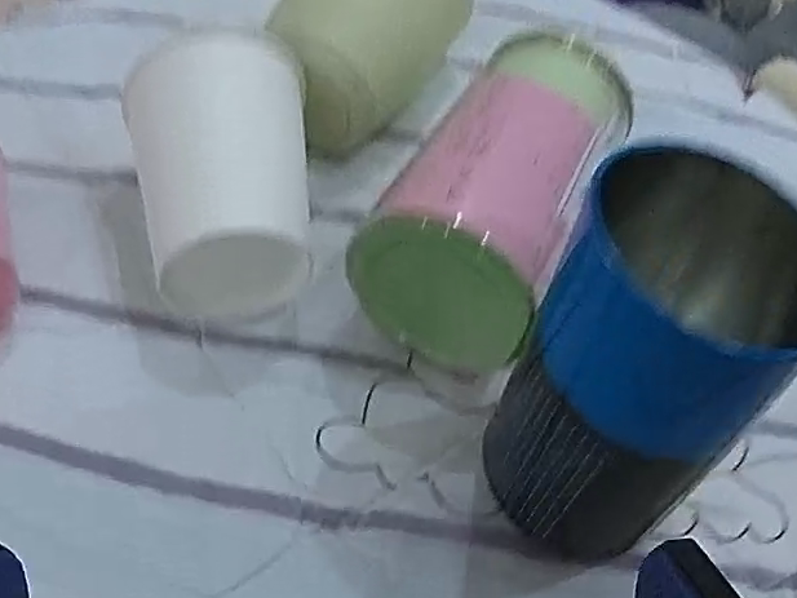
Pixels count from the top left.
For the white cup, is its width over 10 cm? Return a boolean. False
